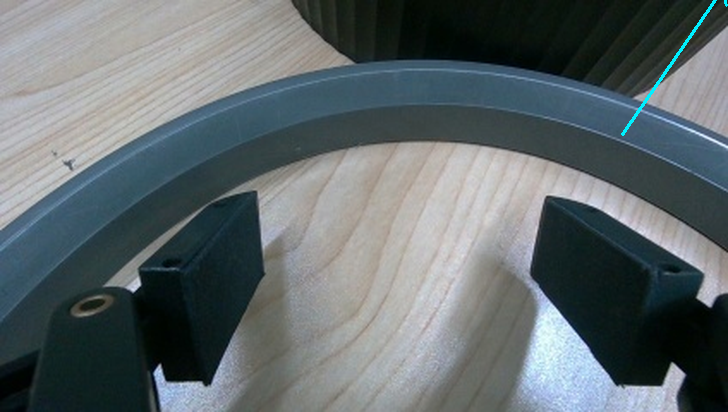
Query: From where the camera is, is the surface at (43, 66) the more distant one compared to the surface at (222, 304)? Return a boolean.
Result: True
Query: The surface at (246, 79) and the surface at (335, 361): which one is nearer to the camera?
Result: surface at (335, 361)
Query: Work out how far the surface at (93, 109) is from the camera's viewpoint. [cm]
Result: 13
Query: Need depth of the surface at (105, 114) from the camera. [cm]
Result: 12
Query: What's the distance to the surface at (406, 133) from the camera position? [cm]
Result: 12
